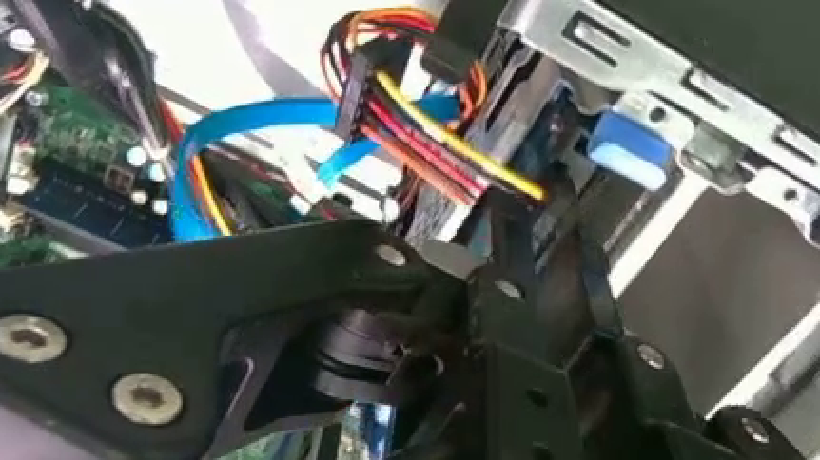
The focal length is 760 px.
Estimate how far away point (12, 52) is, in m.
0.259
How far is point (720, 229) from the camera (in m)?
0.260
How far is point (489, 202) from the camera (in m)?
0.151
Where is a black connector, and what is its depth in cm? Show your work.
Pixel: (383, 54)
Edges: (353, 137), (386, 39)
Apparent span = √((386 − 353)² + (137 − 39)²) = 103 px
Actual span ≈ 2.2 cm
Depth = focal length × actual span ÷ apparent span = 760 × 2.2 ÷ 103 = 16.2 cm
